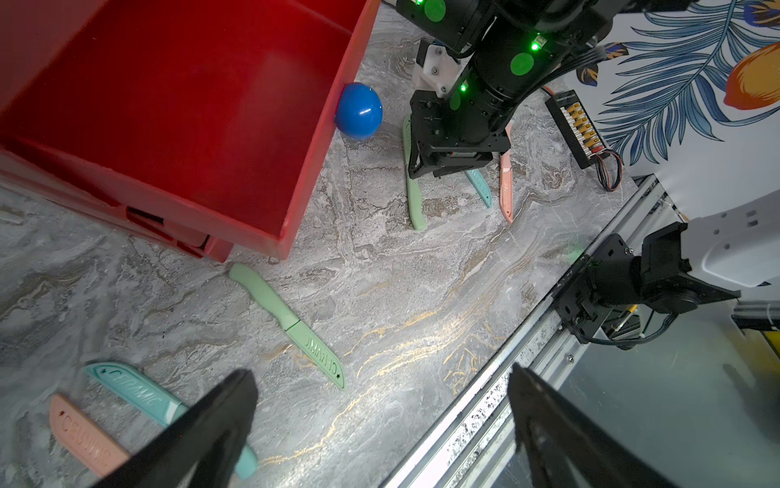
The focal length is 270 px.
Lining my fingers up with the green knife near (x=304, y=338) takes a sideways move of 0.085m to the left.
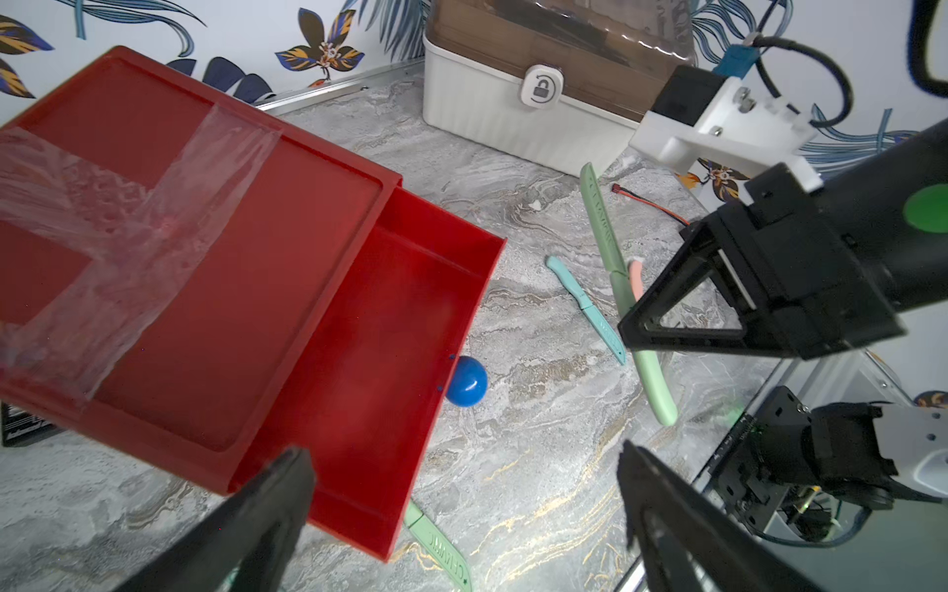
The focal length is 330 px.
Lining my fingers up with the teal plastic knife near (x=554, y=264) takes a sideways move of 0.128m to the right.
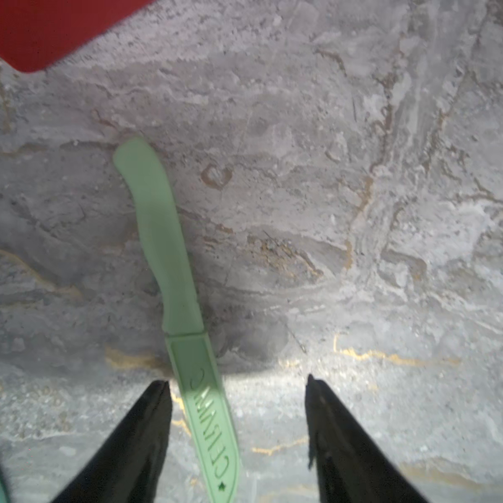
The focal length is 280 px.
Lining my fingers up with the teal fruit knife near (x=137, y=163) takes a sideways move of 0.047m to the left.
